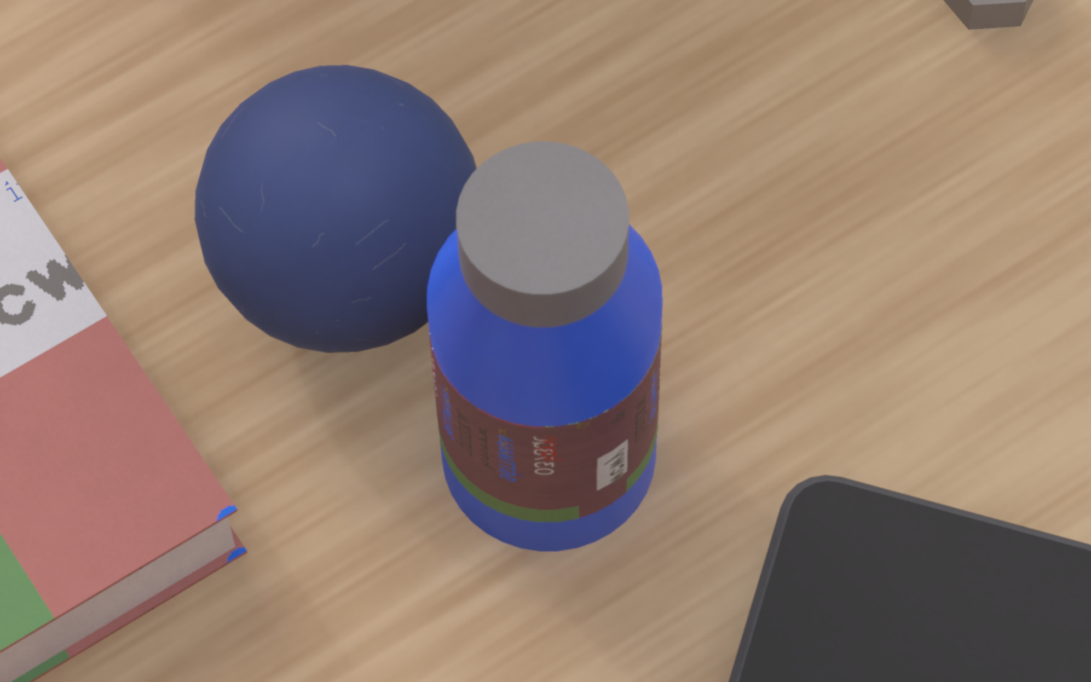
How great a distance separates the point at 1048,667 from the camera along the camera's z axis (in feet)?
2.152

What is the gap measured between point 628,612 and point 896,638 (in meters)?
0.052

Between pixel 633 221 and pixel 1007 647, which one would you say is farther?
pixel 633 221

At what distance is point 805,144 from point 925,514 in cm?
9.0

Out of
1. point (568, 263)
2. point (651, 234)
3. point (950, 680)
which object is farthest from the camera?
point (651, 234)

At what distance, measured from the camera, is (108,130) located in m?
0.719

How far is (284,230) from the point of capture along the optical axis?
65.1 cm

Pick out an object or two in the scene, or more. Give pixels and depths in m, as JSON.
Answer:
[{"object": "ball", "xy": [331, 206], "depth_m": 0.649}]

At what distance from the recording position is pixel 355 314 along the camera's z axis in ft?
2.163

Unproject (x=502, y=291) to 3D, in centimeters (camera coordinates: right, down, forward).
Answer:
(-0.7, -0.8, 59.1)

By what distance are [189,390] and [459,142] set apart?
0.077 m

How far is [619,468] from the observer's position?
65.2cm

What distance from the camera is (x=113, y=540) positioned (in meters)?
0.654

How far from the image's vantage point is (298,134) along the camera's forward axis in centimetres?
65.3

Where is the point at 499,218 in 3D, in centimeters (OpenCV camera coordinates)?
(-0.8, -2.1, 59.5)

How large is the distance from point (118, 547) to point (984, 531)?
167 mm

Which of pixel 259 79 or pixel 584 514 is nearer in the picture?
pixel 584 514

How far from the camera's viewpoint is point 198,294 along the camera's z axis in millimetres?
702
